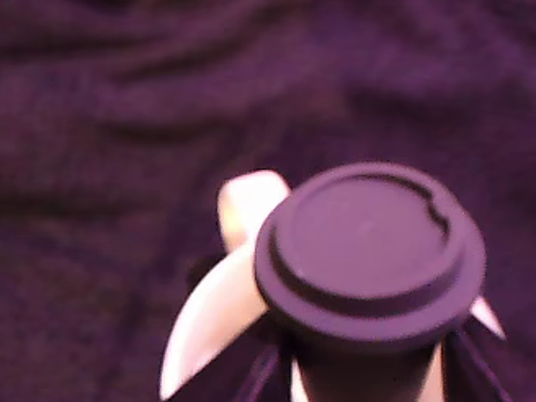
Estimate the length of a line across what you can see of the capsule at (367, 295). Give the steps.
Actual size ≈ 3.4 cm
Edges: (287, 332), (483, 244)
Size in the image = √((483 − 287)² + (332 − 244)²) = 215 px
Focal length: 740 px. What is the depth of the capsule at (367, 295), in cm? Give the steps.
Depth = focal length × actual size / size in the image = 740 × 3.4 / 215 = 11.7 cm
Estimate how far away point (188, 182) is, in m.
0.265
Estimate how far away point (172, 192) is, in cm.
26.4
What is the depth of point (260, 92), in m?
0.267
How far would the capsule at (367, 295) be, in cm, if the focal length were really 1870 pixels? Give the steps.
Depth = focal length × actual size / size in the image = 1870 × 3.4 / 215 = 29.6 cm
